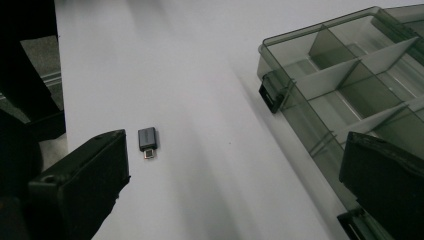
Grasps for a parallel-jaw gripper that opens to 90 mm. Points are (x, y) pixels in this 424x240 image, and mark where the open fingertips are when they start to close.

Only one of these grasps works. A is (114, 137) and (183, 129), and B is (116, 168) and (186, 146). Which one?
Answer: A

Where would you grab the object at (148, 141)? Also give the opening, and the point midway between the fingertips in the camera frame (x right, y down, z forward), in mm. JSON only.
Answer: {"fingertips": [[127, 145], [170, 136]], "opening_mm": 37, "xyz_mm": [-54, 18, 187]}

